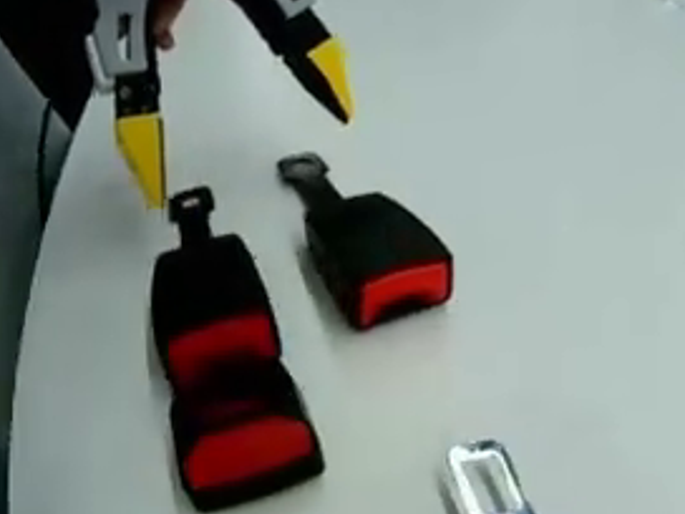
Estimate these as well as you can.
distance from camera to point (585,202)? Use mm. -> 323
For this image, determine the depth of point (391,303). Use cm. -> 23.8
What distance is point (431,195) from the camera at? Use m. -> 0.327
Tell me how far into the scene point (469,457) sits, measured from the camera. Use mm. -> 187
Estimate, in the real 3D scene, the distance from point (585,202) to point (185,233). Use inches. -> 9.8
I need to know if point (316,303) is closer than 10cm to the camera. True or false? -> False
